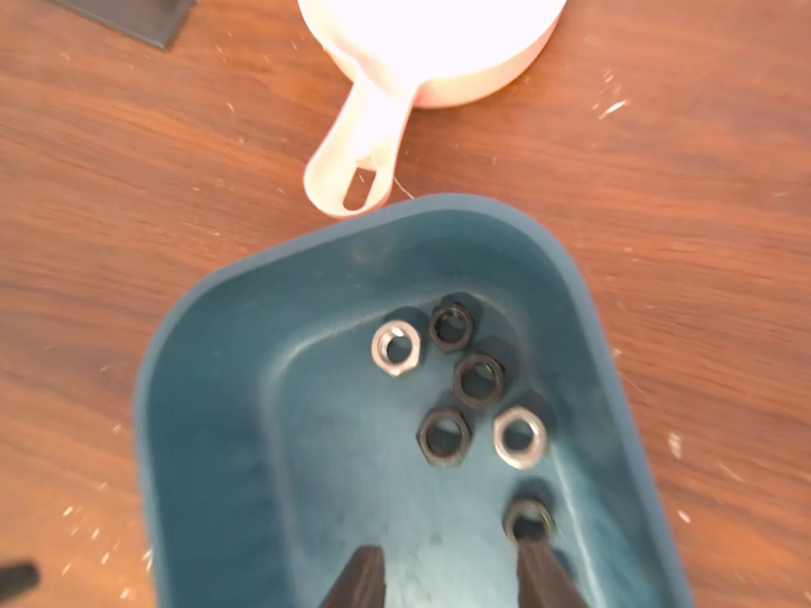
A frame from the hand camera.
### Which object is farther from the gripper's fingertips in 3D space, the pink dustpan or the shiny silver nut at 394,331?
pink dustpan

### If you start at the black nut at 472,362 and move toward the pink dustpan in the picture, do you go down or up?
up

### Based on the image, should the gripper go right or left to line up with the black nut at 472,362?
right

